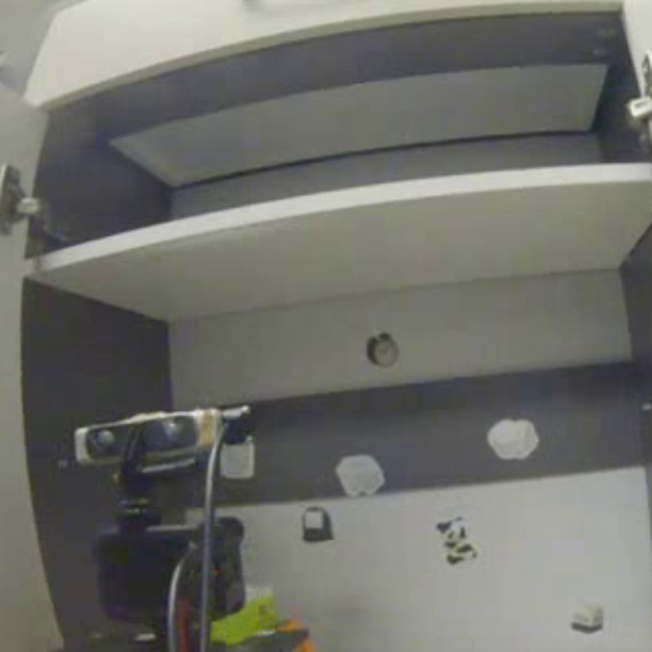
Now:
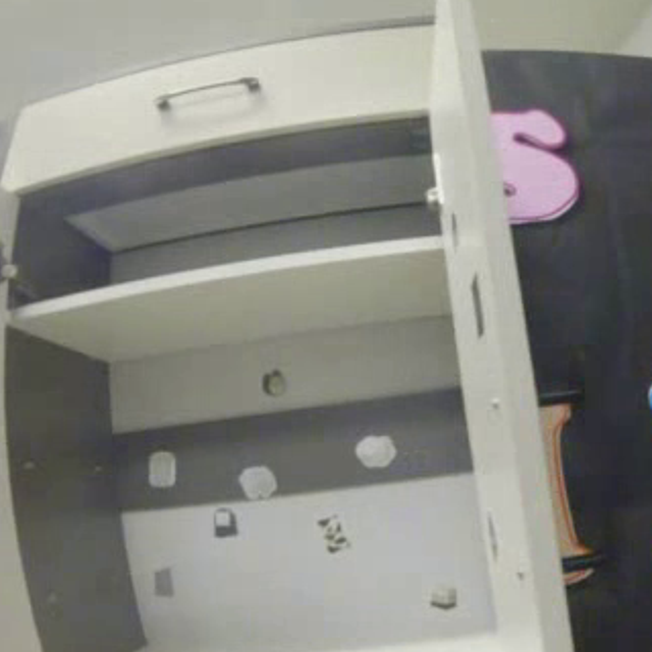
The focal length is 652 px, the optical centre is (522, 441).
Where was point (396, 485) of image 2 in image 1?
[535, 482]
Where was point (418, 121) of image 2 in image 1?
[603, 16]
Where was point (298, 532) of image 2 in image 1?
[410, 538]
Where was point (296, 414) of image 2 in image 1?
[410, 390]
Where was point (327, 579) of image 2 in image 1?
[445, 598]
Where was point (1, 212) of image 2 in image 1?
[19, 131]
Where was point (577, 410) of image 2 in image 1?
out of view
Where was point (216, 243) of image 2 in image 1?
[309, 176]
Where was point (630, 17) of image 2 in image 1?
out of view
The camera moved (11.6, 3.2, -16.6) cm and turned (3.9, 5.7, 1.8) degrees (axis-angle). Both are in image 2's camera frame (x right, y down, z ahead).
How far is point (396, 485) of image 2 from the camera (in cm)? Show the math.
Same point in image 1: (535, 482)
Lens distortion: too large to triangulate
Depth by eye ~ 84.6 cm
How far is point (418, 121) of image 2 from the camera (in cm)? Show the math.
Same point in image 1: (603, 16)
Lens distortion: too large to triangulate
Depth by eye ~ 58.9 cm
